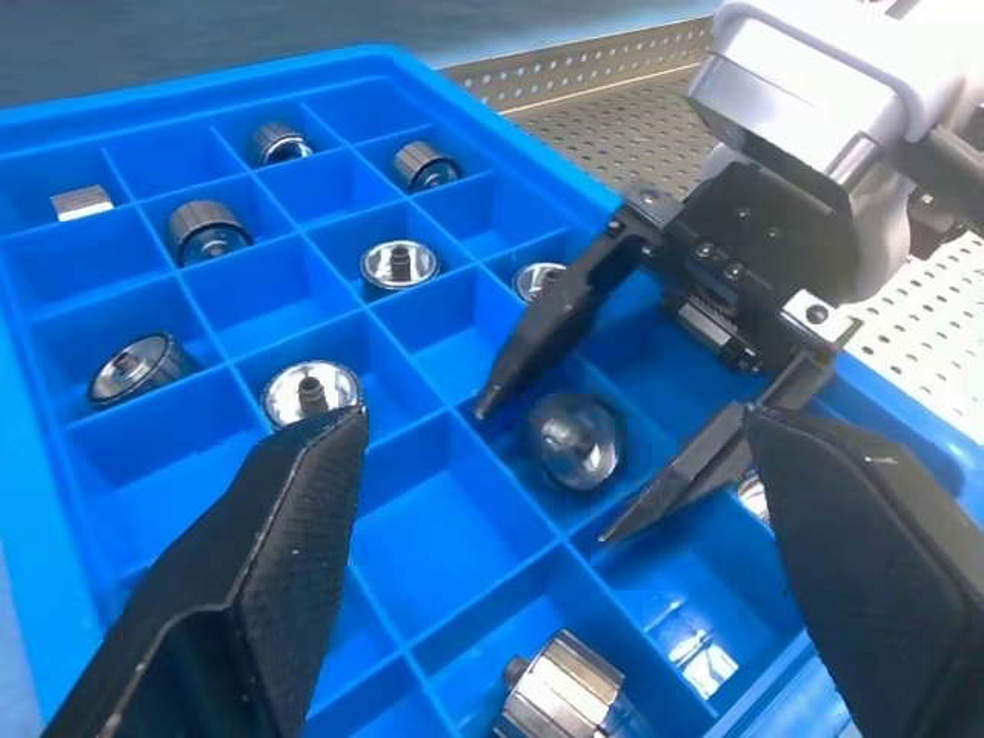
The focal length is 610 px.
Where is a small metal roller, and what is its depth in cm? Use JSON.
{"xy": [156, 360], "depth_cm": 20.6}
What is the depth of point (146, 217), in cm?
25.2
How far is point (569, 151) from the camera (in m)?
0.41
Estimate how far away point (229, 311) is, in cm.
25.1
